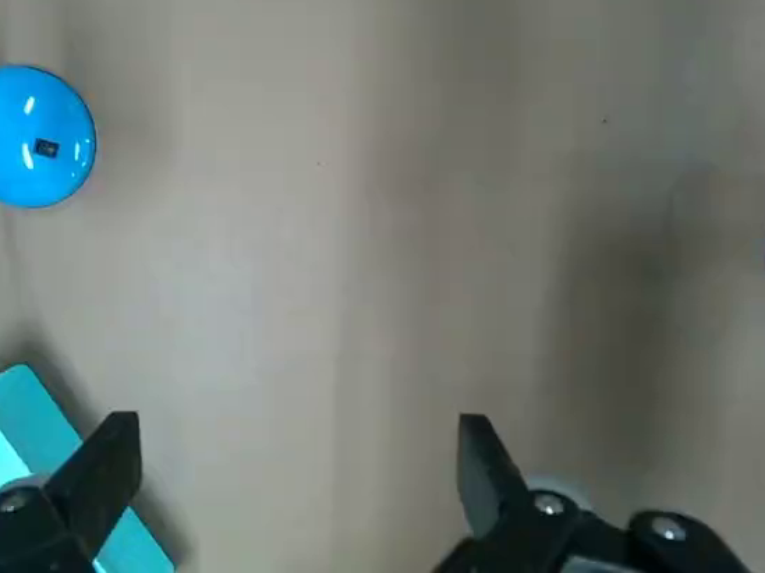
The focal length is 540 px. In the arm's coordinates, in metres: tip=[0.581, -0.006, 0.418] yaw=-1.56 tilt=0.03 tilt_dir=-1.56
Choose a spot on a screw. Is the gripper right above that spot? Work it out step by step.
Screw: at (665, 524)
Where the gripper would land: (317, 243)
Error right in the image ≈ 0.062 m
Error up in the image ≈ 0.012 m (as if seen from straight overhead; perspective puts the point's pixel below the landing spot)
Image right, in the arm's axes = (cos(yaw), sin(yaw)) = (cos(-1.56), sin(-1.56)) = (0.011, -1.000)
Image up, in the arm's axes = (-sin(yaw), cos(yaw)) = (1.000, 0.011)
Move = error right × image right + error up × image up = 0.062 × (0.011, -1.000) + 0.012 × (1.000, 0.011) = (0.013, -0.062) m
Target = tip + move = (0.581, -0.006) + (0.013, -0.062) = (0.594, -0.068) m
Length of the move = √(0.013² + (-0.062)²) = 0.063 m
Lined up (within 0.02 m)? 0.063 ≥ 0.02, so no
